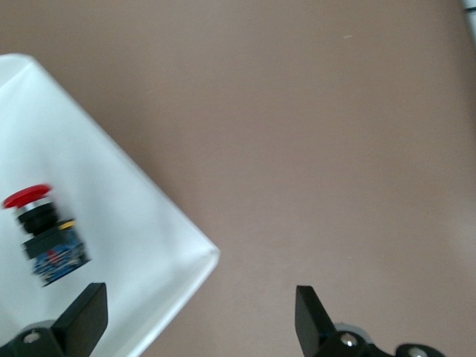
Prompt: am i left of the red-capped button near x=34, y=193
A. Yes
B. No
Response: B

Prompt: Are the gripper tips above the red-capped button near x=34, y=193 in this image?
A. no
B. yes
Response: A

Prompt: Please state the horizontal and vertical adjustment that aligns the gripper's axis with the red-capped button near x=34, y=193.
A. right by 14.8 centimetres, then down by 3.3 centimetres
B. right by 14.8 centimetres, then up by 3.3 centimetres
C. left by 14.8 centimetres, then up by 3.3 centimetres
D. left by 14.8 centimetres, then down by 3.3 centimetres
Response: C

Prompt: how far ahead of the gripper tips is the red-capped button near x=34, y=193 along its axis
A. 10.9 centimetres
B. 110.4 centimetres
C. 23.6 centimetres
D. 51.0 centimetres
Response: A

